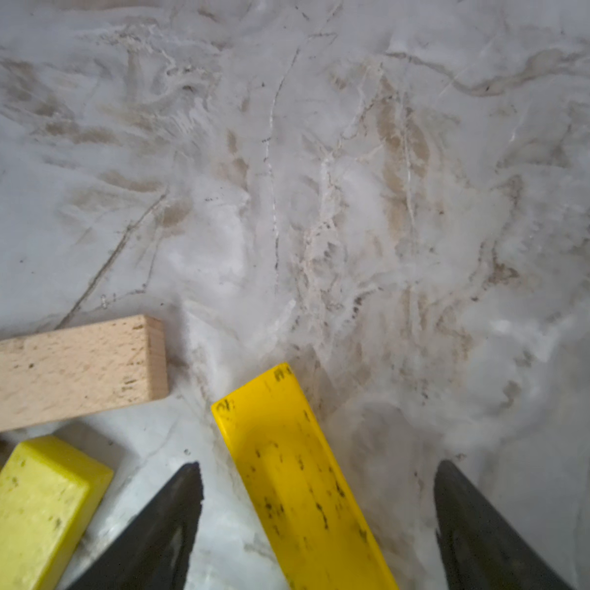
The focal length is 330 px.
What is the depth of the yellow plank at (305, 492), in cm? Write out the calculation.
Actual size: about 3.0 cm
Edge pixels: (258, 516), (342, 475)
Size in the image = sqrt((342 - 258)^2 + (516 - 475)^2) = 93 px
Distance = focal length * actual size / size in the image = 330 * 3.0 / 93 = 10.6 cm
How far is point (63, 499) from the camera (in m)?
0.109
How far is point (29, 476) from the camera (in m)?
0.110
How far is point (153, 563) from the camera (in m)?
0.069
